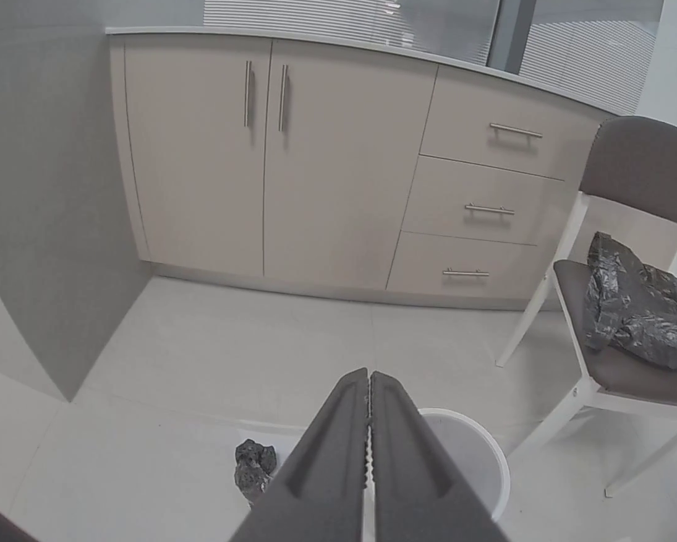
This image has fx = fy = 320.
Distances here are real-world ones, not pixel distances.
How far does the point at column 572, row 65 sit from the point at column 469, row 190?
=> 34.2 inches
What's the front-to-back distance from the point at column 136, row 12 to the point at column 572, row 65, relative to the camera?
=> 13.2 inches
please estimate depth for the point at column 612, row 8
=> 29.4 inches
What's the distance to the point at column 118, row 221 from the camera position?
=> 31.6 inches
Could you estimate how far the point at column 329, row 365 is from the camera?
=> 35.4 inches
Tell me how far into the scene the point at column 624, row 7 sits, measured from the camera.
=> 28.8 inches
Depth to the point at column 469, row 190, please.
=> 30.7 inches
